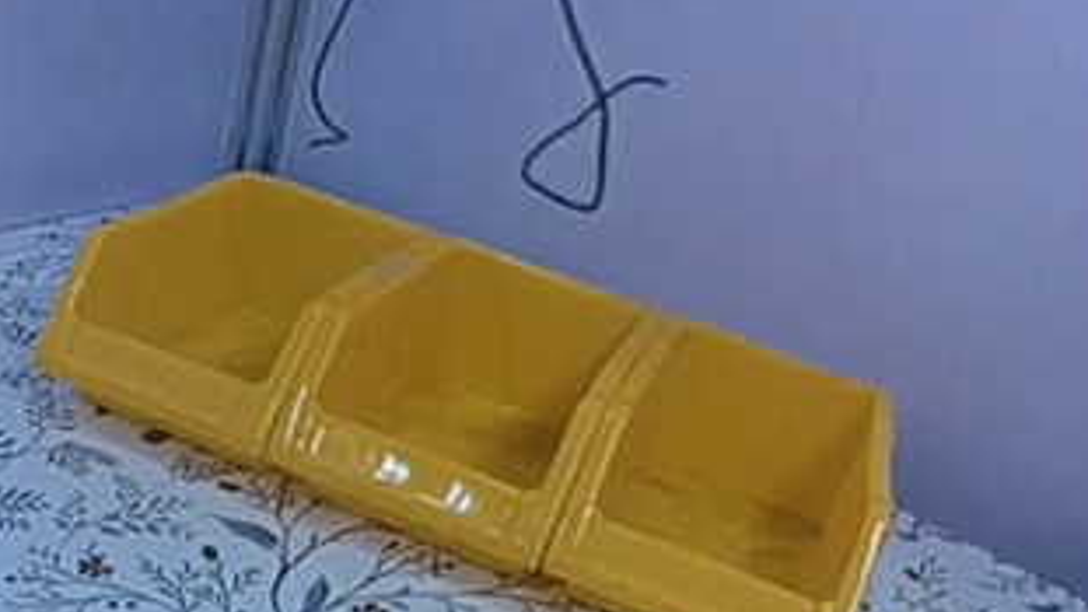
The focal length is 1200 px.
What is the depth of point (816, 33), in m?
0.652
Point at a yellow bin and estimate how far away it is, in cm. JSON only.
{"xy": [788, 536], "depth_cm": 55.7}
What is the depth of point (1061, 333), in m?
0.611
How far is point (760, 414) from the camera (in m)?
0.569
